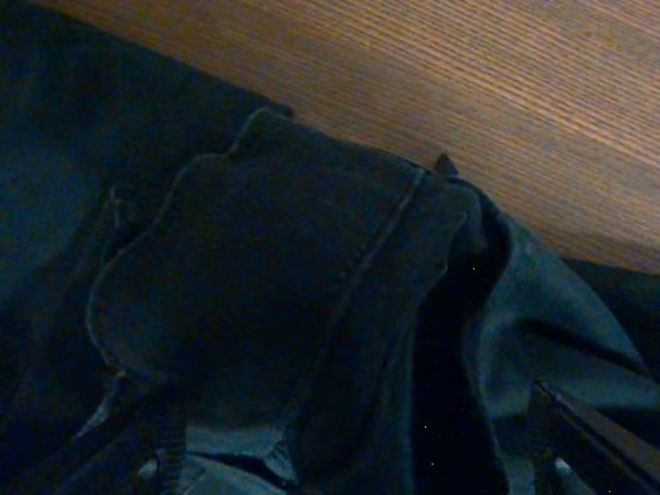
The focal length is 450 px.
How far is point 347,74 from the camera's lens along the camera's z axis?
0.210 m

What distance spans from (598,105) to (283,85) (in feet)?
0.480

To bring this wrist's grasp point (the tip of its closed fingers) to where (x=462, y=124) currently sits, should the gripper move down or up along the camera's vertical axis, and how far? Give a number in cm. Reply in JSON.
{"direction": "up", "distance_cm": 9.1}

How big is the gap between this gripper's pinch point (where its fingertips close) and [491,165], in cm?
14.5

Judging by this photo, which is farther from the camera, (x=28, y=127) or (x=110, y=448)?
(x=28, y=127)

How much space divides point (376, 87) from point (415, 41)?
2.8 cm

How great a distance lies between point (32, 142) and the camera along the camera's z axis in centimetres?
21.4

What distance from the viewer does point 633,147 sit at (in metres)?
0.194

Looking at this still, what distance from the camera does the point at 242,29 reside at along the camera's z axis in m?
0.216

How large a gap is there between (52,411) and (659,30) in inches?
12.70

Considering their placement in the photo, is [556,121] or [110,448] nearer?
[110,448]

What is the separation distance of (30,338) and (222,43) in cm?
16.3

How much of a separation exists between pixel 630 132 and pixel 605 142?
0.012 metres

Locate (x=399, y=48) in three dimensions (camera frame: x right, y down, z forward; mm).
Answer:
(33, -93, 207)

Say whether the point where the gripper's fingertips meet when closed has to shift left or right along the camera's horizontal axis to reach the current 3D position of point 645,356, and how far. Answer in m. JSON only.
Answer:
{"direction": "right", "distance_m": 0.131}

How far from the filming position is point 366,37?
20.9 cm

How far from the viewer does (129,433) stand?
7.5cm

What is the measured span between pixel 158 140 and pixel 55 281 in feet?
0.261

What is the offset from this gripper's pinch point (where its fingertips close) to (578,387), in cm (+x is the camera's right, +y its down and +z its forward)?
(8.6, 1.7, 6.2)

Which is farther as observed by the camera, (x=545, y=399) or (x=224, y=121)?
(x=224, y=121)

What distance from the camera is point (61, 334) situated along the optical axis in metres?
0.207

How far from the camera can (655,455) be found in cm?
6.0

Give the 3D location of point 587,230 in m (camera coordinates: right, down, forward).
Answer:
(0.117, -0.008, 0.195)

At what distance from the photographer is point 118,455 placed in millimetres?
72

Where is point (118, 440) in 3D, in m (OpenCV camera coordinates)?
(-0.033, 0.031, 0.072)
